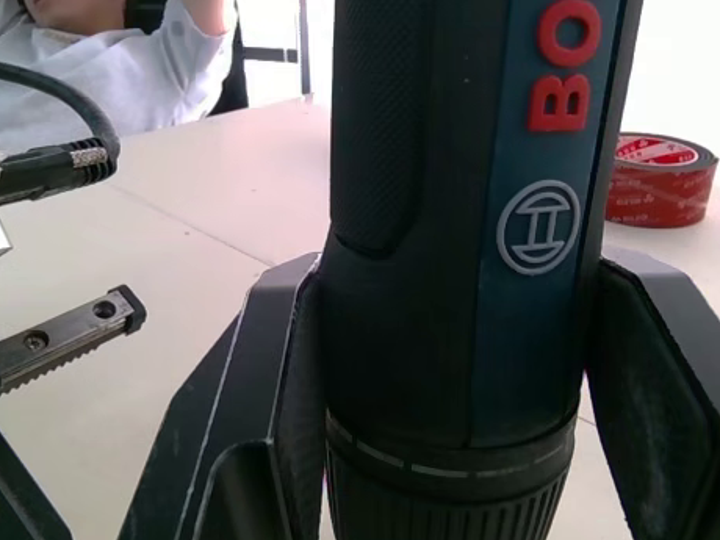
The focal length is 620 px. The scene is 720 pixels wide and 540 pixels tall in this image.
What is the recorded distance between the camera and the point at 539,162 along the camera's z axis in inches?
2.60

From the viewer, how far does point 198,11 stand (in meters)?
0.951

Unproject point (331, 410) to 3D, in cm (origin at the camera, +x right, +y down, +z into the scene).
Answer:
(-0.4, 2.0, 8.7)

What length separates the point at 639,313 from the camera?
0.231ft

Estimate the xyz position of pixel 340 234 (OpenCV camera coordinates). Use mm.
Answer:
(-2, -5, 76)

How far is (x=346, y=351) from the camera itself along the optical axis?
3.16 inches

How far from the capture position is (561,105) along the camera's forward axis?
0.064 metres

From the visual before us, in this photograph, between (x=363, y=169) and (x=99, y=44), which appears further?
(x=99, y=44)

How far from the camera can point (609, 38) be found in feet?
0.209

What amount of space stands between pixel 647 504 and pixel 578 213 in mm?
33

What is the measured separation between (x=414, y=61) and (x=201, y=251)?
395mm

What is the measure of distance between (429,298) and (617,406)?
27mm

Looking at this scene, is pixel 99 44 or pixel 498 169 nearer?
pixel 498 169

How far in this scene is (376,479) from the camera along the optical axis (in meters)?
0.085

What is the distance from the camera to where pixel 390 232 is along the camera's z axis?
0.071 m

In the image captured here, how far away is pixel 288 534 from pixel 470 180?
0.138 feet

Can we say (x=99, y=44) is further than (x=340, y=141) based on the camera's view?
Yes

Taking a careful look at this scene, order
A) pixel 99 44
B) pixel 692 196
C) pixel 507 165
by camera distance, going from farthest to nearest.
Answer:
pixel 99 44, pixel 692 196, pixel 507 165

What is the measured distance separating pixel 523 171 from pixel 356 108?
0.020 meters

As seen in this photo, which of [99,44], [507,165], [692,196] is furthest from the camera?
[99,44]

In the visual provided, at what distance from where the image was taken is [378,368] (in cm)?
7.8

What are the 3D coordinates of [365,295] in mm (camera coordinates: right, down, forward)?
(1, 3, 75)
